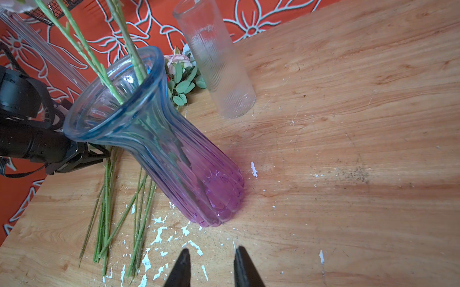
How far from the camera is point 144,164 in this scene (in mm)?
182

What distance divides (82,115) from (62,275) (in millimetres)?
376

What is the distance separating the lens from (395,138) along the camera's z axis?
0.267 m

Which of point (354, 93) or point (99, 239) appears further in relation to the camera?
point (99, 239)

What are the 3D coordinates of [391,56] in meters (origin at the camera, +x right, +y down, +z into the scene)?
(0.262, -0.132, 0.341)

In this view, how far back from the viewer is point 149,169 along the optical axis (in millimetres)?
186

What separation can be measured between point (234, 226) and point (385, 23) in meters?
0.444

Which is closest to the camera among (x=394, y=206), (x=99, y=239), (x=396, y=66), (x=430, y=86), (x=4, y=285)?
(x=394, y=206)

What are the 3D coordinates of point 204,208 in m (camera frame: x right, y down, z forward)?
(-0.035, 0.078, 0.239)

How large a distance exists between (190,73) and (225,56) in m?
0.212

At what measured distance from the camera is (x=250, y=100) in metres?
0.392

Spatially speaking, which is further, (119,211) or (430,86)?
(119,211)

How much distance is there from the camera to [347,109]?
31.7 cm

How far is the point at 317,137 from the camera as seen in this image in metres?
0.308

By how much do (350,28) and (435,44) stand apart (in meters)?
0.140

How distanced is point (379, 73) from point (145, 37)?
2.113 feet

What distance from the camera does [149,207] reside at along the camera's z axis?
13.54 inches

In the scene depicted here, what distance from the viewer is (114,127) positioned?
0.126 m

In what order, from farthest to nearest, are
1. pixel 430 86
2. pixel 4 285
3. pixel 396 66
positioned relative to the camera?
1. pixel 4 285
2. pixel 396 66
3. pixel 430 86

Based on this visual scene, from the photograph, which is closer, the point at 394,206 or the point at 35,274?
the point at 394,206

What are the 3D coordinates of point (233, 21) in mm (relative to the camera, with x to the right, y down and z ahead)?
(7, -333, 567)

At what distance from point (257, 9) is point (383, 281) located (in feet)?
1.920

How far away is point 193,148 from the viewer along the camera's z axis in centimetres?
20.4
